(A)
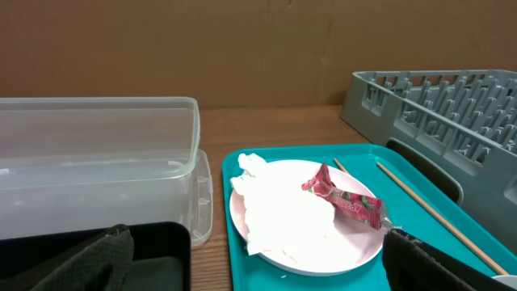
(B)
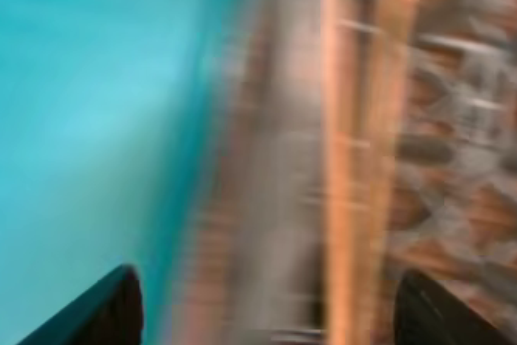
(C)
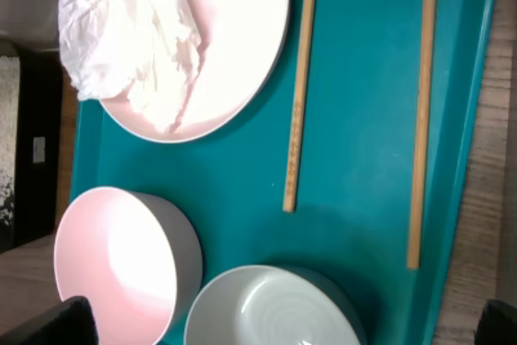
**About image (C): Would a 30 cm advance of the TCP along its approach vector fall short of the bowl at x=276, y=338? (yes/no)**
no

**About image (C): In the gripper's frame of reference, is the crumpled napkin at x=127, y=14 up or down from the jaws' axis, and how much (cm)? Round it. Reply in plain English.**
The crumpled napkin at x=127, y=14 is 5 cm up.

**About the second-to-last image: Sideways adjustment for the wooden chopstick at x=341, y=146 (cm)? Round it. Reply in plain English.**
Roughly 3 cm to the right for the wooden chopstick at x=341, y=146.

